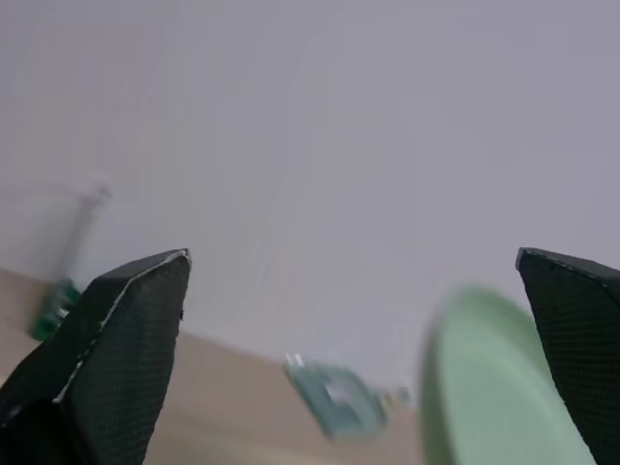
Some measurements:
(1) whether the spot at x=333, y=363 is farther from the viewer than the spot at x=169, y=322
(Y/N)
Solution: Y
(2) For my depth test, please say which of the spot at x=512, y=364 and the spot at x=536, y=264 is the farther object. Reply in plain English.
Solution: Of the spot at x=512, y=364 and the spot at x=536, y=264, the one farther from the camera is the spot at x=512, y=364.
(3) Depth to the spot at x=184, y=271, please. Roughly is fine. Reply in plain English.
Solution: The spot at x=184, y=271 lies at roughly 10 cm from the camera.
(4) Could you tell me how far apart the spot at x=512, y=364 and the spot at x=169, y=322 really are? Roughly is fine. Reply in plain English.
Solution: The actual distance between the spot at x=512, y=364 and the spot at x=169, y=322 is close to 20 cm.
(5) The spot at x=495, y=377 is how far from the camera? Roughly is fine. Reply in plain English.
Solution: From the viewpoint of this photo, the spot at x=495, y=377 is 22 cm away.
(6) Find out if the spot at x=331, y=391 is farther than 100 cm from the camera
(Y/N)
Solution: N
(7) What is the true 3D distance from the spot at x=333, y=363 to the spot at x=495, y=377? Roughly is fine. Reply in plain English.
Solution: Measured in 3D, the distance from the spot at x=333, y=363 to the spot at x=495, y=377 is 63 cm.
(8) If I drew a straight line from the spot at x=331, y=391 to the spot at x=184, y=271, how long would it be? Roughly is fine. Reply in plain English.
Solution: Between the spot at x=331, y=391 and the spot at x=184, y=271, the distance is 76 cm.
